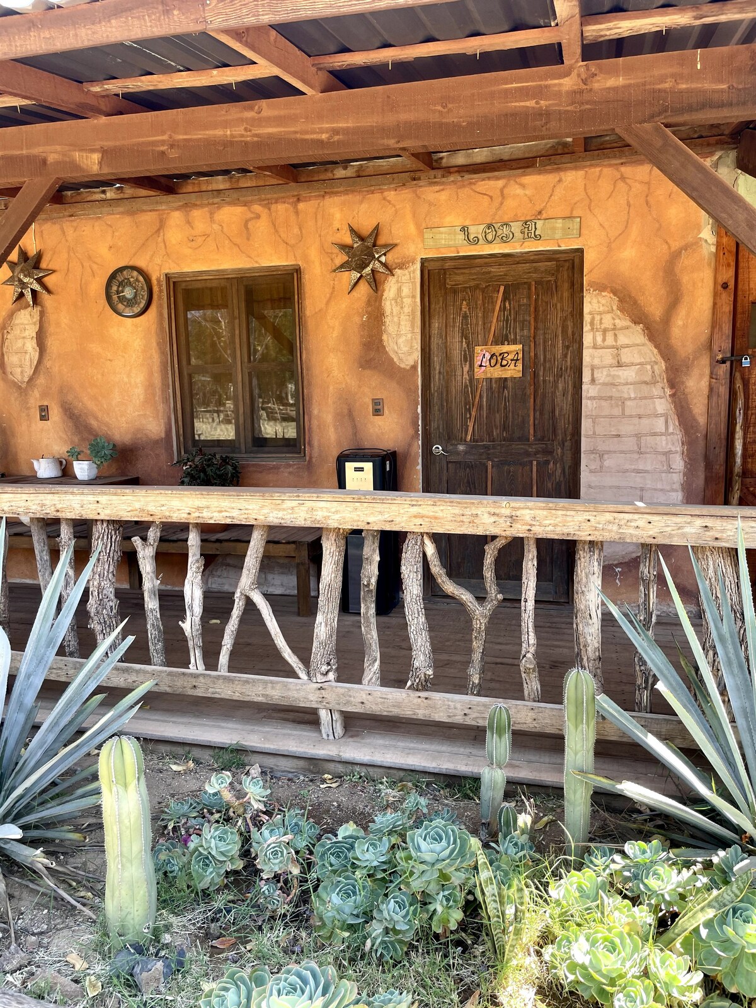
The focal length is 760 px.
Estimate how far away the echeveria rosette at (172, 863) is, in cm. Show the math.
Edges: (172, 840), (172, 880)
Actual size: about 13.4 cm
Size in pixels = 880 - 840 = 40 px
Distance from the camera = focal length * actual size / size in pixels = 760 * 13.4 / 40 = 254.6 cm
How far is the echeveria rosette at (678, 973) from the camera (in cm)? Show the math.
Edges: (674, 953), (674, 1007)
Actual size: about 12.5 cm
Size in pixels = 1007 - 953 = 54 px
Distance from the camera = focal length * actual size / size in pixels = 760 * 12.5 / 54 = 175.9 cm
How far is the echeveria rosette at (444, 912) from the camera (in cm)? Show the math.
Edges: (445, 885), (444, 934)
Actual size: about 13.9 cm
Size in pixels = sqrt((445 - 444)^2 + (934 - 885)^2) = 49 px
Distance from the camera = focal length * actual size / size in pixels = 760 * 13.9 / 49 = 215.6 cm
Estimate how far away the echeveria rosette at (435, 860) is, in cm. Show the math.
Edges: (396, 856), (475, 856)
Actual size: about 22.3 cm
Size in pixels = 475 - 396 = 79 px
Distance from the camera = focal length * actual size / size in pixels = 760 * 22.3 / 79 = 214.5 cm
